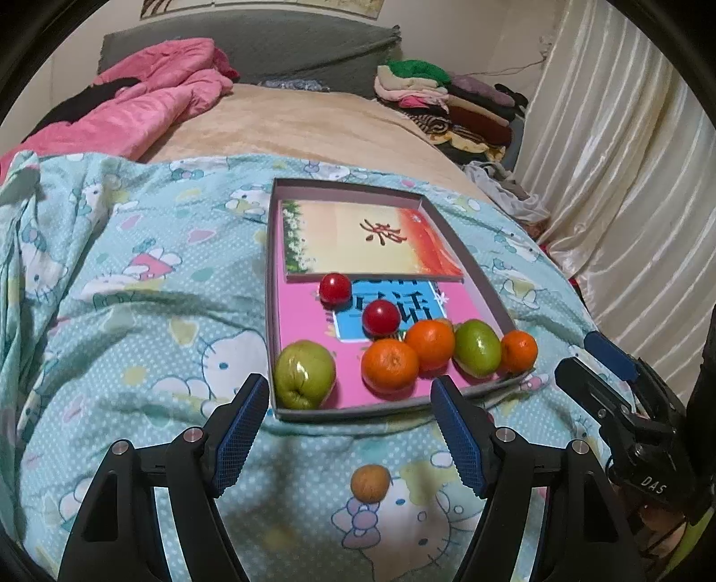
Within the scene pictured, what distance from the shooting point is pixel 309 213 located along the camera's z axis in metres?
0.319

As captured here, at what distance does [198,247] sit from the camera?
0.243 meters

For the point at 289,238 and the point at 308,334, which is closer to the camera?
the point at 308,334

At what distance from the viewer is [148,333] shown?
182 millimetres

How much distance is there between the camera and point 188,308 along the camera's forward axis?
0.199 metres

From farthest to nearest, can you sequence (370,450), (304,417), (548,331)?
(548,331), (370,450), (304,417)

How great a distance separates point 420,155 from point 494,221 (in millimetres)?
345

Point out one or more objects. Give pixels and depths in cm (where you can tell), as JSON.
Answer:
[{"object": "shallow grey box", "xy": [271, 286]}, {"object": "small brown fruit", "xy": [369, 482], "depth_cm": 14.7}, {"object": "picture card", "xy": [371, 237], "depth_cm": 31.2}, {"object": "green fruit", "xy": [304, 380], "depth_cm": 15.4}]

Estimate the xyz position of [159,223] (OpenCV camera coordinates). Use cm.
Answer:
(-22.4, -9.7, 25.3)

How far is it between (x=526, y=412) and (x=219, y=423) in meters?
0.273

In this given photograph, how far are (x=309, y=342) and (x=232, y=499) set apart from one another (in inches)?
4.41

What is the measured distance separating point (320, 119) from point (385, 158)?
0.331 m

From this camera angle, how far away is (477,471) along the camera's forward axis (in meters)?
0.064

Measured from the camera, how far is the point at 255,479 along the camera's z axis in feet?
0.433

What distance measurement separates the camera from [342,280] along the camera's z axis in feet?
0.778

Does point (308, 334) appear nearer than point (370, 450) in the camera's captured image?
No

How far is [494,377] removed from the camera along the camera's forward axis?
0.226 metres

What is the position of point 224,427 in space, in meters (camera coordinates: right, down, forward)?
(-0.041, 0.039, 0.075)
